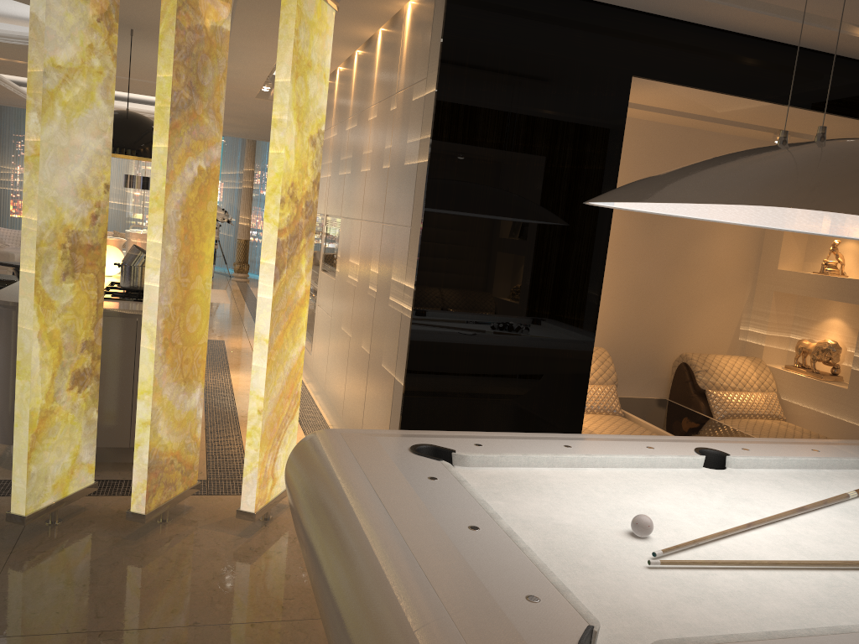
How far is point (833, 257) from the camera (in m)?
4.862
